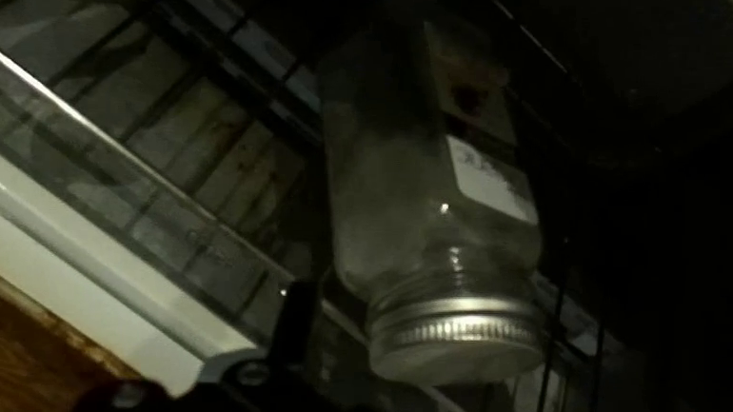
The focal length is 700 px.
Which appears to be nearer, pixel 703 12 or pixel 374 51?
pixel 374 51

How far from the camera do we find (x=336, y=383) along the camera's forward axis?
226mm

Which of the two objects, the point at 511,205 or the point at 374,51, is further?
the point at 374,51

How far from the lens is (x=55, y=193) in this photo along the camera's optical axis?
20.0 centimetres

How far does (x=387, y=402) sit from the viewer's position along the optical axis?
0.233 meters

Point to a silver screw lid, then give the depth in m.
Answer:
(460, 342), 0.166 m

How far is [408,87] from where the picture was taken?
20.0 centimetres

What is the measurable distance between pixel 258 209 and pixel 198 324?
5.9cm

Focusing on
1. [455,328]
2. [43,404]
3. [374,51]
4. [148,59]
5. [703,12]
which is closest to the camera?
[455,328]

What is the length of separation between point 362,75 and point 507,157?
55mm

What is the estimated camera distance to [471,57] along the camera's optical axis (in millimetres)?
207

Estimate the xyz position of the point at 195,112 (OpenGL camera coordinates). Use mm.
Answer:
(-60, 33, -248)

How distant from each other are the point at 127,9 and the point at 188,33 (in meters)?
0.023

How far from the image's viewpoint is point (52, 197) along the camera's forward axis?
187mm

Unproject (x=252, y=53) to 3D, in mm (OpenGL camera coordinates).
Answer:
(-40, 53, -248)

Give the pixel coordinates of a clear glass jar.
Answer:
(388,180)

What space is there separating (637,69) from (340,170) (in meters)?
0.207

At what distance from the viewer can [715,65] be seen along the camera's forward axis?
1.097 feet

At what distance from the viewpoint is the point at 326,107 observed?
0.755 ft
